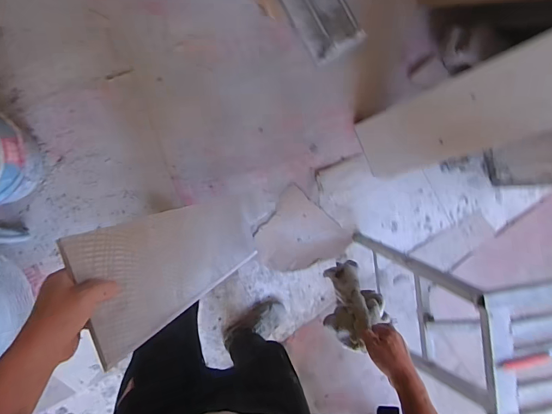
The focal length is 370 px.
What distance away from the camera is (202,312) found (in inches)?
50.83

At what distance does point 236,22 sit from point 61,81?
593 mm

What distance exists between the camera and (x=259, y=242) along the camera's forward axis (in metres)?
1.306

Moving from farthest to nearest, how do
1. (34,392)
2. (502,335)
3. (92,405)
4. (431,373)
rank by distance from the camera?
(92,405) → (431,373) → (502,335) → (34,392)

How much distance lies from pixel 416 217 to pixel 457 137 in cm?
31.0

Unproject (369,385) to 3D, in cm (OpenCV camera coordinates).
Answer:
(31.9, 61.0, 127.8)

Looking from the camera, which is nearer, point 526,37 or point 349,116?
point 526,37

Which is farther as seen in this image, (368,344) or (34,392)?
(368,344)

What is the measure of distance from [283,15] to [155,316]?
107.1 cm

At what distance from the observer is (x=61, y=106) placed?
1.199m

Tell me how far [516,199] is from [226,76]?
1148mm

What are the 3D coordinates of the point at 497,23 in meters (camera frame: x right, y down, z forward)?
(0.636, -0.529, 1.075)

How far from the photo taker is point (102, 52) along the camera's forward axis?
3.928ft

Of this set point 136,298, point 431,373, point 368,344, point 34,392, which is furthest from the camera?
point 431,373

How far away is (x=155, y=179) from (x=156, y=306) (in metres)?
0.767

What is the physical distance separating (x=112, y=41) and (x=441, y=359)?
159.9cm

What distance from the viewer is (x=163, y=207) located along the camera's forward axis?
4.124 ft

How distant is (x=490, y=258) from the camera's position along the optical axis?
1400mm

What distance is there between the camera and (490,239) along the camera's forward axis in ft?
4.549

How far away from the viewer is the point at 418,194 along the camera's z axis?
53.28 inches

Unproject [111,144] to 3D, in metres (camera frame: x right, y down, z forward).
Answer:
(-0.546, -0.209, 1.242)

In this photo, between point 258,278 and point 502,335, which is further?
point 258,278

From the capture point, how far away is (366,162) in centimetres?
133.4
